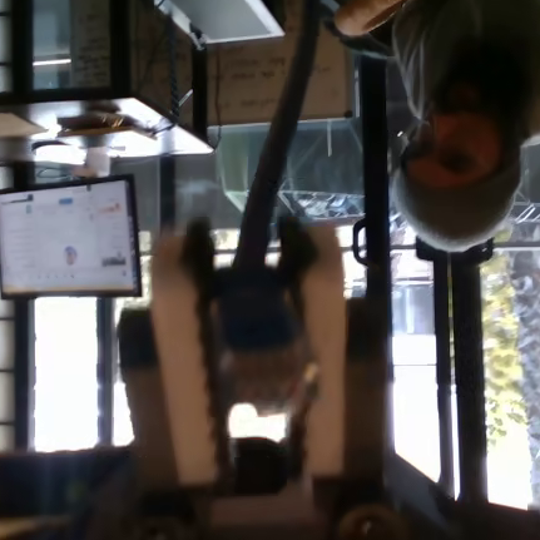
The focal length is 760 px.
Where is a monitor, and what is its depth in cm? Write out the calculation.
Position in the image: (65, 238)
Opposite edges: (63, 183), (71, 295)
Apparent size = sqrt((71 - 63)^2 + (295 - 183)^2) = 112 px
Real size ≈ 31.4 cm
Depth = focal length * real size / apparent size = 760 * 31.4 / 112 = 213.1 cm
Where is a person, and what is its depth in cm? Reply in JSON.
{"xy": [511, 57], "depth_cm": 118.8}
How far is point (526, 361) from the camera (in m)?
3.290
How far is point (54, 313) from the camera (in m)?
2.628
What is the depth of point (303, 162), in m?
2.837
